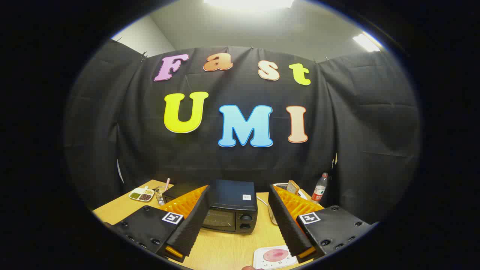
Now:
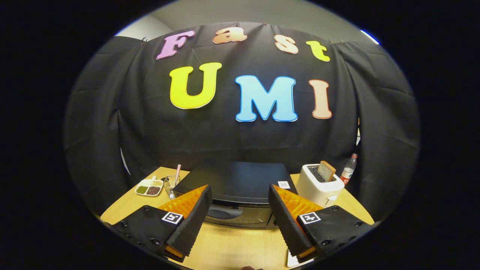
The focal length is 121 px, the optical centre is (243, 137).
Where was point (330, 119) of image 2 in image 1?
[305, 143]
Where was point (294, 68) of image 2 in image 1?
[273, 95]
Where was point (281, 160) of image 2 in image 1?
[257, 180]
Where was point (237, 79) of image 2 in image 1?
[220, 108]
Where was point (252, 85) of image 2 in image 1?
[233, 114]
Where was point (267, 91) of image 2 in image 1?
[246, 120]
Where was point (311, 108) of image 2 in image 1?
[287, 133]
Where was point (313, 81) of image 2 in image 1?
[290, 107]
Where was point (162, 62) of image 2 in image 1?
[159, 85]
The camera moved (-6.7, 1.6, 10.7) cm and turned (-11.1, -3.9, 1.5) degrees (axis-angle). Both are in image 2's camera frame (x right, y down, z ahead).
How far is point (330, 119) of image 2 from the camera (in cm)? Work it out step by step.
In image 1: (305, 143)
Lens distortion: too large to triangulate
Depth by eye: about 63.7 cm
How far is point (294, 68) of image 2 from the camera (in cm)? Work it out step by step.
In image 1: (273, 95)
Lens distortion: too large to triangulate
Depth by eye: about 57.3 cm
